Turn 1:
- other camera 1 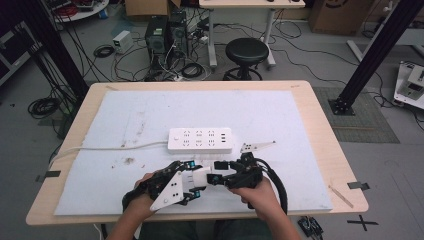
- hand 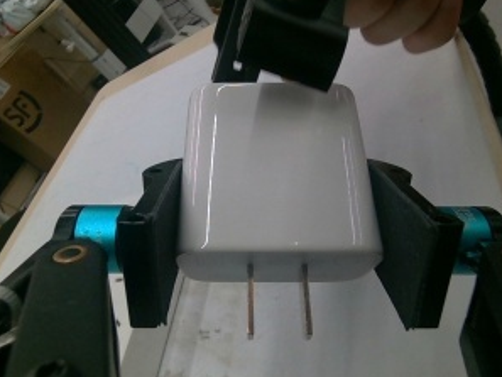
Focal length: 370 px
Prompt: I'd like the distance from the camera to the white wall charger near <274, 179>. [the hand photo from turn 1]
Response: about 9.1 cm

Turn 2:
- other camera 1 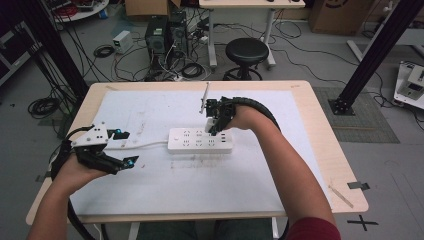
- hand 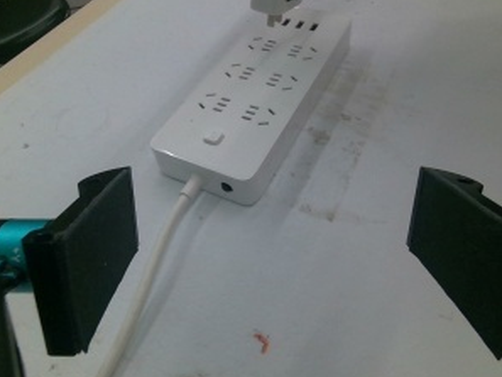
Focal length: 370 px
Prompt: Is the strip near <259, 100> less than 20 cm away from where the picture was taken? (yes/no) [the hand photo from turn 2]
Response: no

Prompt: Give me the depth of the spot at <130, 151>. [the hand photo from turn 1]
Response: about 42.9 cm

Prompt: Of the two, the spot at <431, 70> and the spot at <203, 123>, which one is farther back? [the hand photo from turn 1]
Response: the spot at <431, 70>

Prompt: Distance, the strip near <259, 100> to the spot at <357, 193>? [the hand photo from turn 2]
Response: about 10.2 cm

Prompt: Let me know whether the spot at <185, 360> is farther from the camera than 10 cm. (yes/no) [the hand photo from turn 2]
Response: yes

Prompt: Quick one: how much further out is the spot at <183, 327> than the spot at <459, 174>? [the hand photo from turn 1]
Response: about 3.6 cm

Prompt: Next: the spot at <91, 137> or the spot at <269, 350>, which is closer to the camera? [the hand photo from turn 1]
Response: the spot at <269, 350>

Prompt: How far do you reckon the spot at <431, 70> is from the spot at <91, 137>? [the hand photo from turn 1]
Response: about 45.1 cm

